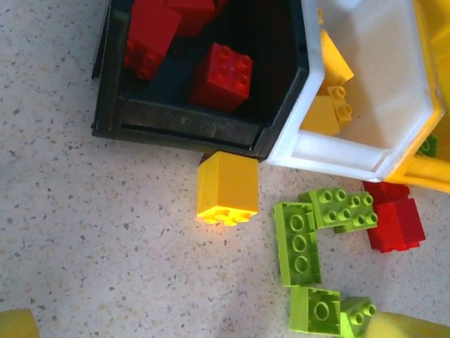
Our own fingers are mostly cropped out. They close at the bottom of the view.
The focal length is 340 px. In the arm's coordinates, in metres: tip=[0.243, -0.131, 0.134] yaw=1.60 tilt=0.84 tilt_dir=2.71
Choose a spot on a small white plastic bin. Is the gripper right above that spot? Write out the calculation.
Small white plastic bin: at (342, 156)
Going straight down, the gripper lands at: (110, 310)
Offset right in the picture ≈ 0.161 m
Offset up in the picture ≈ 0.113 m
Picture right, in the arm's axes = (cos(yaw), sin(yaw)) = (cos(1.60), sin(1.60)) = (-0.029, 1.000)
Picture up, in the arm's axes = (-sin(yaw), cos(yaw)) = (-1.000, -0.029)
Move = offset right × picture right + offset up × picture up = 0.161 × (-0.029, 1.000) + 0.113 × (-1.000, -0.029) = (-0.118, 0.158) m
Goal = tip + move = (0.243, -0.131) + (-0.118, 0.158) = (0.125, 0.027) m
Distance to move = √((-0.118)² + 0.158²) = 0.197 m
Lined up (within 0.02 m)? 0.197 ≥ 0.02, so no
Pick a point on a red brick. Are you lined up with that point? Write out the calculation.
Red brick: at (393, 222)
Going straight down, the gripper lands at: (110, 310)
Offset right in the picture ≈ 0.227 m
Offset up in the picture ≈ 0.069 m
Picture right, in the arm's axes = (cos(yaw), sin(yaw)) = (cos(1.60), sin(1.60)) = (-0.029, 1.000)
Picture up, in the arm's axes = (-sin(yaw), cos(yaw)) = (-1.000, -0.029)
Move = offset right × picture right + offset up × picture up = 0.227 × (-0.029, 1.000) + 0.069 × (-1.000, -0.029) = (-0.076, 0.225) m
Goal = tip + move = (0.243, -0.131) + (-0.076, 0.225) = (0.167, 0.094) m
Distance to move = √((-0.076)² + 0.225²) = 0.237 m
Lined up (within 0.02 m)? 0.237 ≥ 0.02, so no
